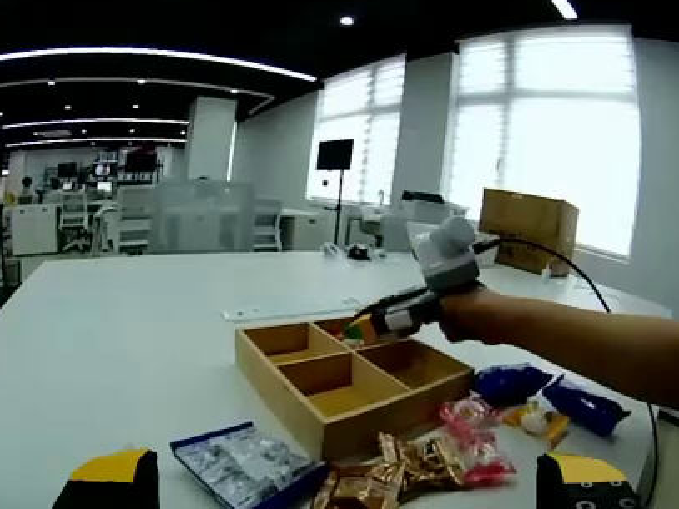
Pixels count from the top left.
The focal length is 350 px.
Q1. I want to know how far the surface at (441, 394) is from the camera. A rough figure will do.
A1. Roughly 13 in.

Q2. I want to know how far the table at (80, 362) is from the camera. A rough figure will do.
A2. Roughly 13 in.

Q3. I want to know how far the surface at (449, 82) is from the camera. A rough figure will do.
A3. Roughly 117 in.

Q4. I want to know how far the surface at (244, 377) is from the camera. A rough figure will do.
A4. Roughly 15 in.

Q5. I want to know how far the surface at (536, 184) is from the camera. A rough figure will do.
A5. Roughly 94 in.

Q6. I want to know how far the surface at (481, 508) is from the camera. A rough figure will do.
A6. Roughly 8 in.

